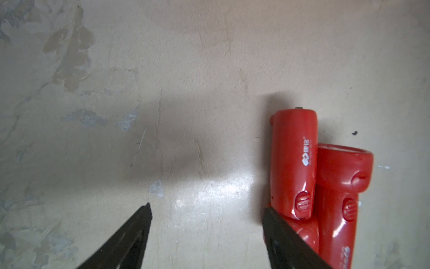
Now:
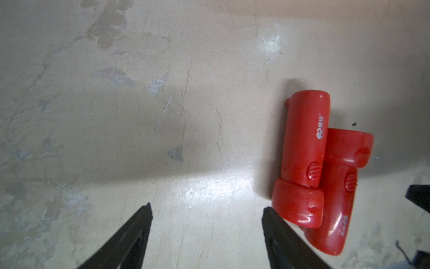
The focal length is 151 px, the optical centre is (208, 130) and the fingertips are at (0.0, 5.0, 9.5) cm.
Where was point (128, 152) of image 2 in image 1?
[107, 191]
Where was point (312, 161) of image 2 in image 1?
[300, 191]
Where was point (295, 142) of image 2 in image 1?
[280, 169]
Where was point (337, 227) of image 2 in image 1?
[338, 261]
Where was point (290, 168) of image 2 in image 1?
[278, 198]
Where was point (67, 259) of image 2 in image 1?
out of view
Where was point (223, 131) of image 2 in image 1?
[204, 159]
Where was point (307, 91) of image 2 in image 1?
[290, 110]
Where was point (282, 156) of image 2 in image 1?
[270, 181]
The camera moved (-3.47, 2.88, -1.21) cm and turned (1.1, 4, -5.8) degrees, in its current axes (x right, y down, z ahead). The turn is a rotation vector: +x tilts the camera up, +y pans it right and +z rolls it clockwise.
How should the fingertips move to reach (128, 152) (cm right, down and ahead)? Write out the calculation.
In image 1: (107, 191)
Lens distortion: small
With the camera's turn undone = (107, 191) rotated by (-1.1, -4, 5.8) degrees = (84, 186)
Parallax in x = 84 - 128 = -44 px
Pixels from centre = 84 - 208 = -124 px
Depth = (focal length * move right - pixels from centre * move ahead) / parallax = (151 * (-3.47) - (-124) * (-1.21)) / (-44) = (-523.97 - 150.04) / (-44) = -674.01 / (-44) = 15.3 cm
Right of the camera ~ -8.2 cm
Down from the camera ~ 2.0 cm
Offset = (right, down, depth) - fingertips = (-8.2, 2.0, 15.3) - (0.0, 5.0, 9.5) = (-8.2, -3.0, 5.8) cm
Between the fingers? no
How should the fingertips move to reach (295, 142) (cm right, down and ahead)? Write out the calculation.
In image 1: (280, 169)
Lens distortion: small
With the camera's turn undone = (280, 169) rotated by (-1.1, -4, 5.8) degrees = (264, 177)
Parallax in y = 177 - 142 = 35 px
Pixels from centre = 177 - 130 = 47 px
Depth = (focal length * move down - pixels from centre * move ahead) / parallax = (151 * 2.88 - 47 * (-1.21)) / 35 = (434.88 - (-56.87)) / 35 = 491.75 / 35 = 14.1 cm
Right of the camera = (x - centre x) * depth / focal length = (295 - 208) * 14.1 / 151 = 8.1 cm
Down from the camera = (y - centre y) * depth / focal length = (142 - 130) * 14.1 / 151 = 1.1 cm
Offset = (right, down, depth) - fingertips = (8.1, 1.1, 14.1) - (0.0, 5.0, 9.5) = (8.1, -3.9, 4.6) cm
Between the fingers? no
